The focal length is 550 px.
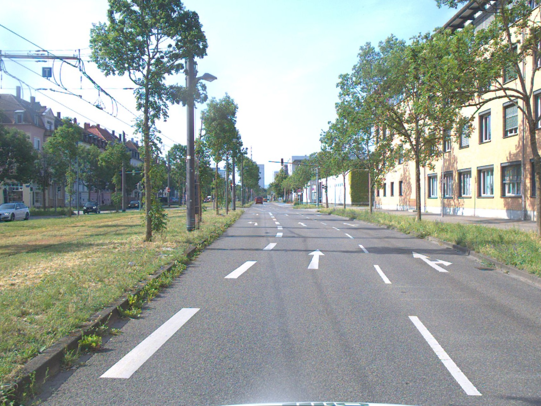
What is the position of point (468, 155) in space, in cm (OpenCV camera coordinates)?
(1437, -331, 3906)

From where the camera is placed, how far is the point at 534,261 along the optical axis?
11906 millimetres

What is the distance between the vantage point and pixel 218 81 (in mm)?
22743

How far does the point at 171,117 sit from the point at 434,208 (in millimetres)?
34772

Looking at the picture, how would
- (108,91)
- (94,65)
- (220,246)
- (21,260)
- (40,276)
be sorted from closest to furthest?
(40,276), (21,260), (94,65), (220,246), (108,91)

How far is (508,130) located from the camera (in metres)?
33.3

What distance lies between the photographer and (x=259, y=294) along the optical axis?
9.19m

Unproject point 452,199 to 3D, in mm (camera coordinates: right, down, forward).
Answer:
(14340, -298, 42420)

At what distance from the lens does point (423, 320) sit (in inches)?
283

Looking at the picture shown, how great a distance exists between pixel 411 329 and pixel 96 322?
146 inches

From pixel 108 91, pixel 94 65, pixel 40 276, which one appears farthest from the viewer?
pixel 108 91

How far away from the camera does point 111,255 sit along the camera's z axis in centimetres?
1359

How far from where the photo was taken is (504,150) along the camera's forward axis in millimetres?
33216

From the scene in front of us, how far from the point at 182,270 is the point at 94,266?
183 cm

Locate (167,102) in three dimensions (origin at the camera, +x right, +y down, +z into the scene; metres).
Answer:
(-3.15, -2.94, 16.84)

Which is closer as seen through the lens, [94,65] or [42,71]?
[94,65]

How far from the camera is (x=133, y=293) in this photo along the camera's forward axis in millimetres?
8322

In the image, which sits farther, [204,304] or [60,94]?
[60,94]

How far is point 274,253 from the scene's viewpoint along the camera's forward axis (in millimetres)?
15929

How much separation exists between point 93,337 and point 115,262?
6458 mm

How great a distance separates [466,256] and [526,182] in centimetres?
1732

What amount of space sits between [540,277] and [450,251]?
6.57m

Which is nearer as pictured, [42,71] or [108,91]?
[42,71]
